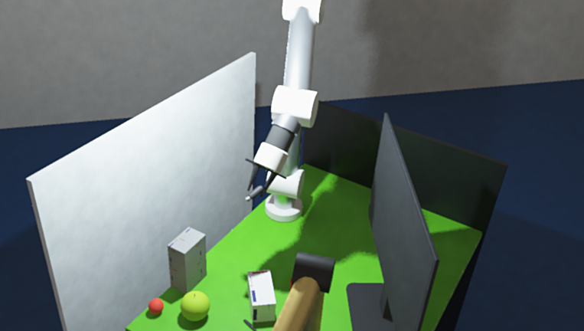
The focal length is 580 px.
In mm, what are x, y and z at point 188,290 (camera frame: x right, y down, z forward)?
(-301, 362, 1679)

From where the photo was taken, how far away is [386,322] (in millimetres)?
1630

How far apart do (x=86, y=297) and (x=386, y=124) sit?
1061 millimetres

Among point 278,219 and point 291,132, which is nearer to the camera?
point 291,132

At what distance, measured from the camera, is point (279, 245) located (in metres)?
1.879

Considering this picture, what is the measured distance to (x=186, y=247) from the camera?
1608 mm

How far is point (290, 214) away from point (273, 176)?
1.376 ft

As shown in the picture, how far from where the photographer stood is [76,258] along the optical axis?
1690 mm

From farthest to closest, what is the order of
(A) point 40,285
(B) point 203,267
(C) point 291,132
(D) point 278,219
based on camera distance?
(A) point 40,285 > (D) point 278,219 > (B) point 203,267 > (C) point 291,132

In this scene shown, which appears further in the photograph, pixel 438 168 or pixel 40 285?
pixel 40 285

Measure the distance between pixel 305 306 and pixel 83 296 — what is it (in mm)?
989

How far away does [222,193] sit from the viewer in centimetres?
231.5

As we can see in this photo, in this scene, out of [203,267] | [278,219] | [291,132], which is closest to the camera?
[291,132]

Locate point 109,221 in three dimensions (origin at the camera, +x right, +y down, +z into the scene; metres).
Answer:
(-0.560, 0.170, 1.762)

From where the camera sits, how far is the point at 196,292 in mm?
1597

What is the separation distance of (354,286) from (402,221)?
1.346 ft

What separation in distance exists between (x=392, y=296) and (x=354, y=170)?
2.428 feet

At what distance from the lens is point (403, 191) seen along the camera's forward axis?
1.404m

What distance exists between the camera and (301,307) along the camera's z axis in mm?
1061

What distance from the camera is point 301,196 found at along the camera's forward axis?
2100 millimetres

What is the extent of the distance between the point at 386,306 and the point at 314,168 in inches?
30.13

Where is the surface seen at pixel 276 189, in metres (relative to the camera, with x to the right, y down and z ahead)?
(-0.051, 0.080, 1.921)

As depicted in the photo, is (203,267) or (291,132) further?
(203,267)
